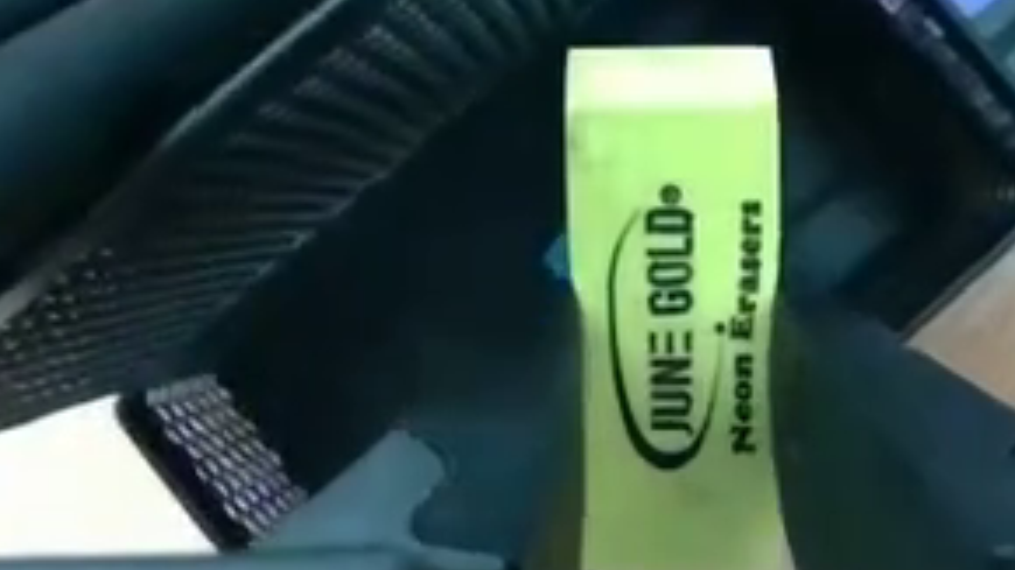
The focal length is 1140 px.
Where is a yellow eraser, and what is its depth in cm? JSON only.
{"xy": [670, 106], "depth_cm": 9.3}
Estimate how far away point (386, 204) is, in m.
0.17
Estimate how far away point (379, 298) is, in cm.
17.1
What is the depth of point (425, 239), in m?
0.17
